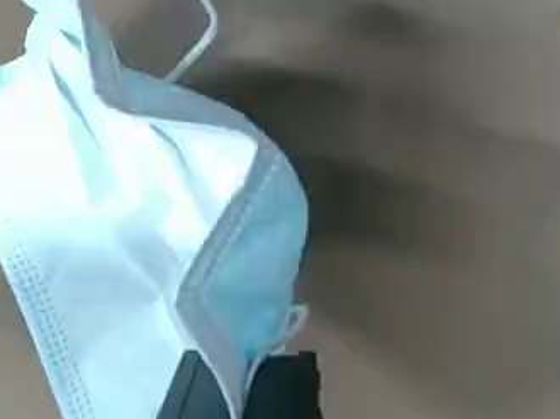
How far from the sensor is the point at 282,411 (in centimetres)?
12.4

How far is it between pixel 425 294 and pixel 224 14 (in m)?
0.119

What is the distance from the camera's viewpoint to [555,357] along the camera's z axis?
0.720 feet

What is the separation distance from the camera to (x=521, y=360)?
0.739 ft

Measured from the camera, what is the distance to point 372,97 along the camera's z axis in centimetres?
21.0

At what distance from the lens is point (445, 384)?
0.242 meters

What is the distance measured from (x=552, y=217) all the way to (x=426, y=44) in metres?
0.066

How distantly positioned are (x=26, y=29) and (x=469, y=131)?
0.174 m

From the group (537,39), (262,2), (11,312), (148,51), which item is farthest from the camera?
(11,312)

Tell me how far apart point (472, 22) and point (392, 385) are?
138 mm

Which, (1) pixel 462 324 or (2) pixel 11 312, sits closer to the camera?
(1) pixel 462 324

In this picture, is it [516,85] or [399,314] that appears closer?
[516,85]

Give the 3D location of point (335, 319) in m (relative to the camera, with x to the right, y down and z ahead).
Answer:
(0.021, 0.042, 0.251)

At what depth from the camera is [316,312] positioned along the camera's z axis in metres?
0.253

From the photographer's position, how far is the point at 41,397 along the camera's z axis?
349mm

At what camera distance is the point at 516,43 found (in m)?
0.185

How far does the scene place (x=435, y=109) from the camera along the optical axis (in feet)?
0.666

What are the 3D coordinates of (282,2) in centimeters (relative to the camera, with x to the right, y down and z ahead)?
(0.1, -6.7, 20.9)

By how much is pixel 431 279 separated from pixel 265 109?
0.082 metres

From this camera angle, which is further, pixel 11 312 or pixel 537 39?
pixel 11 312

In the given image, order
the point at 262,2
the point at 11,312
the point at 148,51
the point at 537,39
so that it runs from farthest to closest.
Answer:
the point at 11,312 > the point at 148,51 > the point at 262,2 > the point at 537,39

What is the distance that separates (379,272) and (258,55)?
8.7 cm

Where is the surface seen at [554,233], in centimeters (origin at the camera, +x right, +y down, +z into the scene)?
(8.5, 0.7, 20.3)
